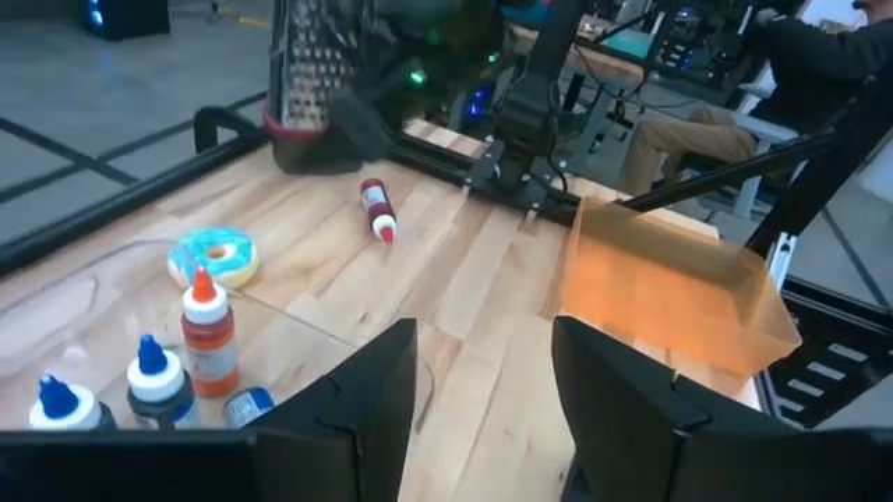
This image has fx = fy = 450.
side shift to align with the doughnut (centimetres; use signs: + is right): -25.3
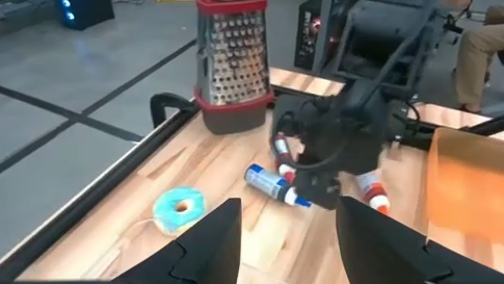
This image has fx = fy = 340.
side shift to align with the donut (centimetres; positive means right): -13.7
